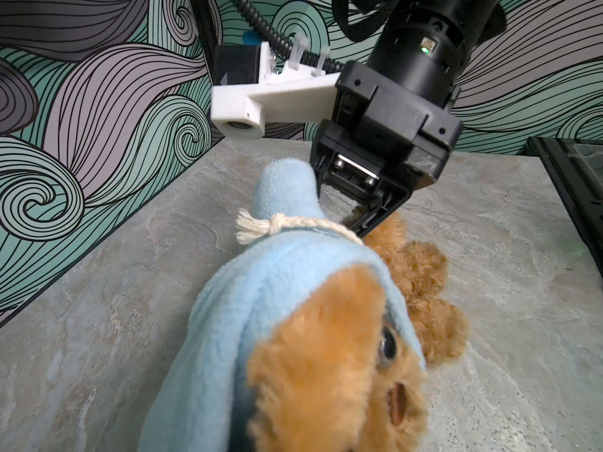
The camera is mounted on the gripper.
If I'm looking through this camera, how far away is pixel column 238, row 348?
Roughly 6.9 cm.
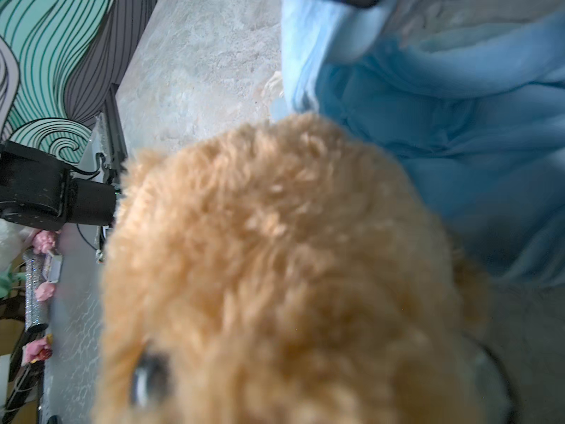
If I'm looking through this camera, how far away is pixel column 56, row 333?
Roughly 50.9 cm.
